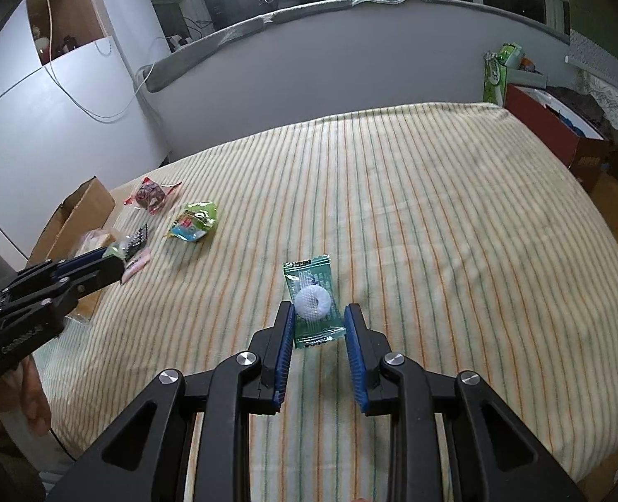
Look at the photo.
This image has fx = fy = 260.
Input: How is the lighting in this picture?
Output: Fairly soft and even, a bit dim
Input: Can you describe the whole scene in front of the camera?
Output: A dark two-fingered gripper with blue inner pads reaches over a table covered with a cream cloth that has thin coloured stripes, and a small green packet lies at its fingertips. More small wrapped items and a cardboard box are on the left, where part of another dark gripper and someone's fingers can also be seen. Pale walls or panels stand behind the table, and a dark red box filled with various items is at the right.
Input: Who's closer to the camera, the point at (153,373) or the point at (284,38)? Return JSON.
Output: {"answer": "point at (153,373)"}
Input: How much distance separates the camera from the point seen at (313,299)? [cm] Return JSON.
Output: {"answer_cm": 12.6}
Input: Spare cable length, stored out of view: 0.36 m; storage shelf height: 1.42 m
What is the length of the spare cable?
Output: 0.36 m
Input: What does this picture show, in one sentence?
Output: It shows a robot gripper positioned at a small wrapped packet on a table with a striped cloth.
